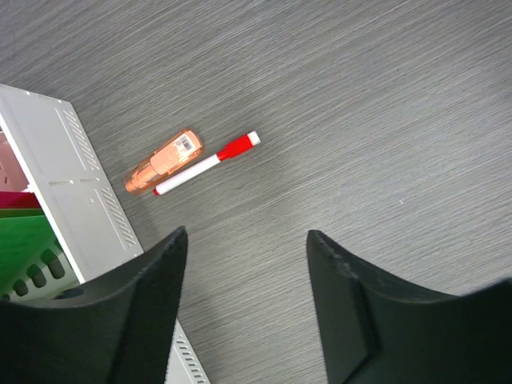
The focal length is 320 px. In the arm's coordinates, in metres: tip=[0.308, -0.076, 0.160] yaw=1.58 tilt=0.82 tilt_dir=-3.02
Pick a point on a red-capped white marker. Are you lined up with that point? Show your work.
Red-capped white marker: pixel (244, 143)
Going straight down, the gripper lands at: (270, 202)
Error right in the picture ≈ -0.023 m
Error up in the picture ≈ 0.054 m
Picture right, in the arm's axes = (cos(yaw), sin(yaw)) = (cos(1.58), sin(1.58)) = (-0.009, 1.000)
Picture up, in the arm's axes = (-sin(yaw), cos(yaw)) = (-1.000, -0.009)
Move = error right × picture right + error up × picture up = -0.023 × (-0.009, 1.000) + 0.054 × (-1.000, -0.009) = (-0.054, -0.023) m
Goal = tip + move = (0.308, -0.076) + (-0.054, -0.023) = (0.254, -0.099) m
Distance to move = √((-0.054)² + (-0.023)²) = 0.059 m
Lined up (within 0.02 m)? 0.059 ≥ 0.02, so no
